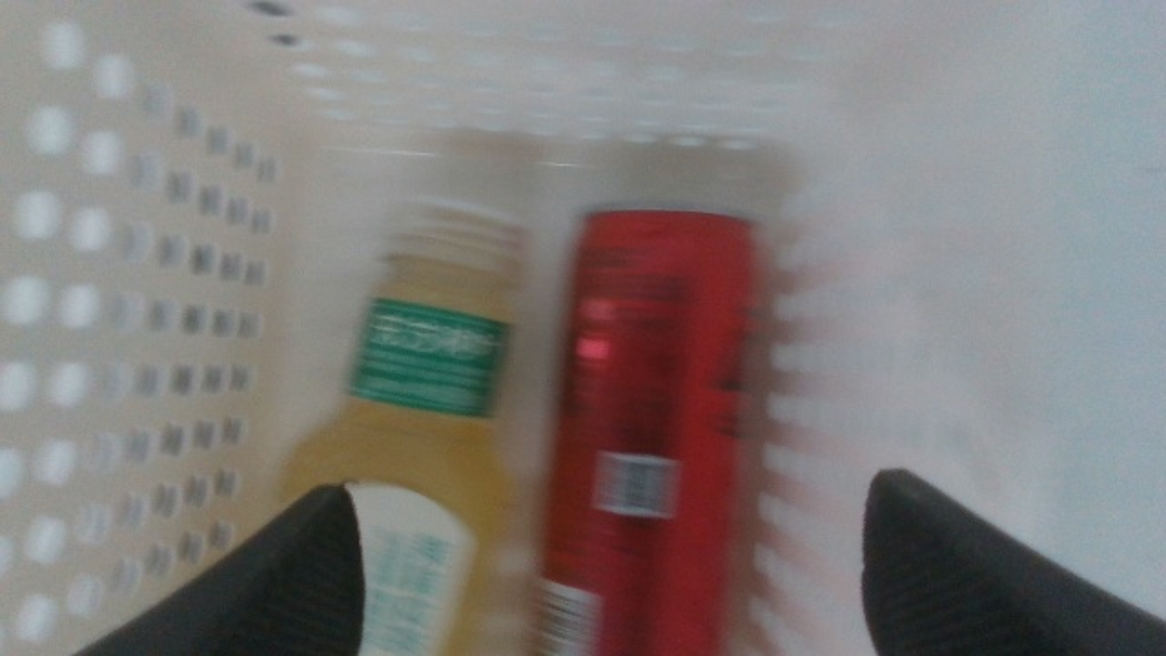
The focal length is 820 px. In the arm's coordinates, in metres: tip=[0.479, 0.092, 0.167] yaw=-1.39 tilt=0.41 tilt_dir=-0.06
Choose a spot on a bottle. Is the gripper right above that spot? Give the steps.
Bottle: at (403, 445)
Spot straight below the gripper: (556, 447)
Offset right in the picture ~ -0.043 m
Offset up in the picture ~ 0.005 m
Picture right, in the arm's axes = (cos(yaw), sin(yaw)) = (cos(-1.39), sin(-1.39)) = (0.180, -0.984)
Picture up, in the arm's axes = (-sin(yaw), cos(yaw)) = (0.984, 0.180)
Move = offset right * picture right + offset up * picture up = -0.043 * (0.180, -0.984) + 0.005 * (0.984, 0.180) = (-0.003, 0.043) m
Target = tip + move = (0.479, 0.092) + (-0.003, 0.043) = (0.476, 0.135) m
Length of the move = sqrt((-0.003)**2 + 0.043**2) = 0.043 m
Lined up (within 0.02 m)? 0.043 >= 0.02, so no
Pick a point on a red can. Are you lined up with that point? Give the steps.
Red can: at (649, 401)
Spot straight below the gripper: (556, 447)
Offset right in the picture ~ 0.024 m
Offset up in the picture ~ 0.014 m
Picture right, in the arm's axes = (cos(yaw), sin(yaw)) = (cos(-1.39), sin(-1.39)) = (0.180, -0.984)
Picture up, in the arm's axes = (-sin(yaw), cos(yaw)) = (0.984, 0.180)
Move = offset right * picture right + offset up * picture up = 0.024 * (0.180, -0.984) + 0.014 * (0.984, 0.180) = (0.018, -0.021) m
Target = tip + move = (0.479, 0.092) + (0.018, -0.021) = (0.497, 0.071) m
Length of the move = sqrt(0.018**2 + (-0.021)**2) = 0.028 m
Lined up (within 0.02 m)? 0.028 >= 0.02, so no
